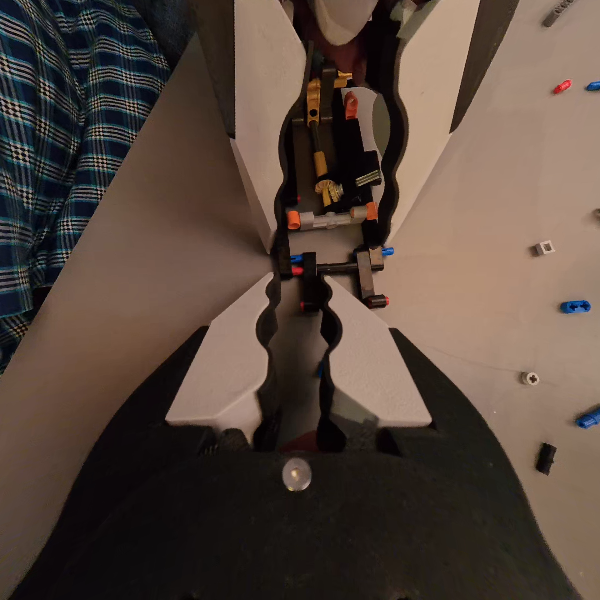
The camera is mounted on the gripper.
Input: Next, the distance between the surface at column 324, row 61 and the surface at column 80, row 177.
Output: 16.4 cm
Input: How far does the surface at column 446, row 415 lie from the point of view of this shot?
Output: 6.4 cm
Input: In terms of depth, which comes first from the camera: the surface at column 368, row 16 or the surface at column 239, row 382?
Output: The surface at column 239, row 382
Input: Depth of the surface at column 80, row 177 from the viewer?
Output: 16.0 cm
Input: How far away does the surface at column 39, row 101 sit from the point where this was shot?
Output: 13.3 cm
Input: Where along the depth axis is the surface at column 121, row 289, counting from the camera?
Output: 14.9 cm
